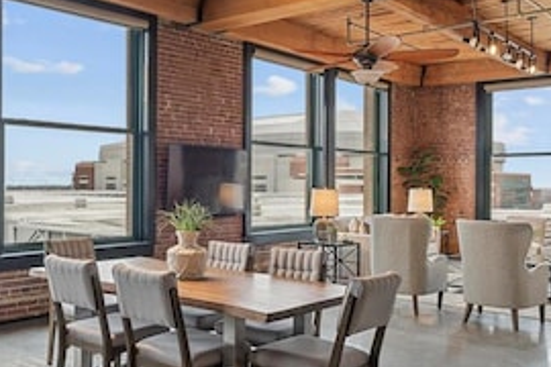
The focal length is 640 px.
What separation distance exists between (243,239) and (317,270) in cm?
399

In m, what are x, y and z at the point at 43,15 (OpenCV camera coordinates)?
(-2.20, -1.60, 5.86)

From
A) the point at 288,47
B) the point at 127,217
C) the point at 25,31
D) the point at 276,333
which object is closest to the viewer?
the point at 276,333

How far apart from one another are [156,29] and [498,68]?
6.14m

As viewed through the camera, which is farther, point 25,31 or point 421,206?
point 421,206

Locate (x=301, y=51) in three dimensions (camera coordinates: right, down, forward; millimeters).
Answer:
(298, -1705, 8341)

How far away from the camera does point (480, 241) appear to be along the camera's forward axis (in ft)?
19.6

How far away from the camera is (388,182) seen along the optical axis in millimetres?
11047

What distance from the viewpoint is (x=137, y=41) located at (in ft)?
22.0

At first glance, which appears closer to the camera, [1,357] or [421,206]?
[1,357]

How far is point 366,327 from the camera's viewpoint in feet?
9.85

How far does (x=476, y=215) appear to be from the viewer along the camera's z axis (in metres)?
11.2

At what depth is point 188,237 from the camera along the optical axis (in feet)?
12.8

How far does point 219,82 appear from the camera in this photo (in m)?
7.50

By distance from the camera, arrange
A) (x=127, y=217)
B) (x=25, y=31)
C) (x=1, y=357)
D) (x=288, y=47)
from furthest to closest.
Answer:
(x=288, y=47) → (x=127, y=217) → (x=25, y=31) → (x=1, y=357)

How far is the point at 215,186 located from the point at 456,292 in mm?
3074

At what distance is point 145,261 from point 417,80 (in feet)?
25.8

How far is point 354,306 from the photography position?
2909 mm

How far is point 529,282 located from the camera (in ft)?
19.6

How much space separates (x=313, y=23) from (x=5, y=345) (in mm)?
5480

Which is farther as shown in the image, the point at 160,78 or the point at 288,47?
the point at 288,47

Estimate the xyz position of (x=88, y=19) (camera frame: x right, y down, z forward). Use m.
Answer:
(-1.88, -1.64, 6.22)

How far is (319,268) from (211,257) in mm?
942
